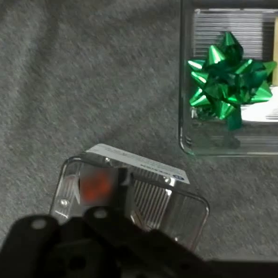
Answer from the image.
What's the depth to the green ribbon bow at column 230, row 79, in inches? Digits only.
10.1
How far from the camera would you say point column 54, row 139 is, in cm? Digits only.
30.9
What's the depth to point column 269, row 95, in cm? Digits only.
25.9
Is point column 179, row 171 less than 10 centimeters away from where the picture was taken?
No
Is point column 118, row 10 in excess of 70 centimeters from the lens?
No
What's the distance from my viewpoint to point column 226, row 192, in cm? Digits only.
30.6
